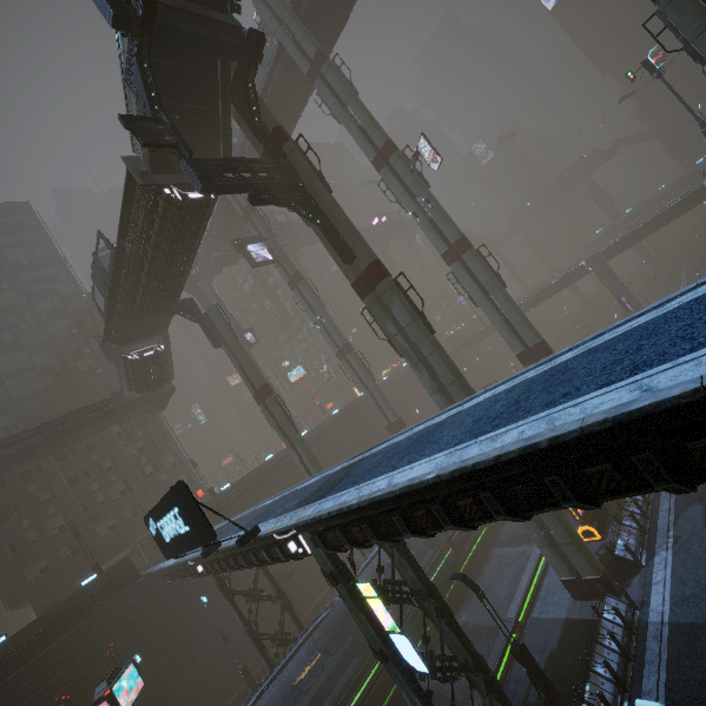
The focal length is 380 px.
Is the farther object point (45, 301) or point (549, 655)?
point (45, 301)

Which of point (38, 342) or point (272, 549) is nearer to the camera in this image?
point (272, 549)

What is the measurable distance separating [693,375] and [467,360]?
2767 inches

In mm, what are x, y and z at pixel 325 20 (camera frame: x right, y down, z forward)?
(-2254, -27586, 31671)

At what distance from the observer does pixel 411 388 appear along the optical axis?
196ft

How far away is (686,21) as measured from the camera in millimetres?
17222

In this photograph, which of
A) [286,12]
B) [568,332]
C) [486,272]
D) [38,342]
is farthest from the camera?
[568,332]

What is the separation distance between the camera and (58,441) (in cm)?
3370

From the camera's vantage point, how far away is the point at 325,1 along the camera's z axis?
3027 centimetres

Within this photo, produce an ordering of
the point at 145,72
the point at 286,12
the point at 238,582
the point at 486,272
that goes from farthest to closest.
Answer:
the point at 238,582, the point at 286,12, the point at 486,272, the point at 145,72

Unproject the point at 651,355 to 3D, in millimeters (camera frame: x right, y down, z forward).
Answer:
(4231, 42, 5425)

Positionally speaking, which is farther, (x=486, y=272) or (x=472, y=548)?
(x=472, y=548)

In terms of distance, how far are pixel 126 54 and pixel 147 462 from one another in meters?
40.0

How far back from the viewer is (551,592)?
64.8 ft

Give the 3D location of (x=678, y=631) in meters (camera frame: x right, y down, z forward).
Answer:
(12.25, 10.50, 14.29)

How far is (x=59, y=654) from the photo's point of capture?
85.3ft

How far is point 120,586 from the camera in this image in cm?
2989

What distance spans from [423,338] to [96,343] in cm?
4669

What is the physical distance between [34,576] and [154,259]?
1295 inches

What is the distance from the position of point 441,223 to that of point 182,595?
3651cm

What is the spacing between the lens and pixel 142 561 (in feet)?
131

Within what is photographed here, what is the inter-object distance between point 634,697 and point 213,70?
3214cm

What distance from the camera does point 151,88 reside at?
52.3 ft
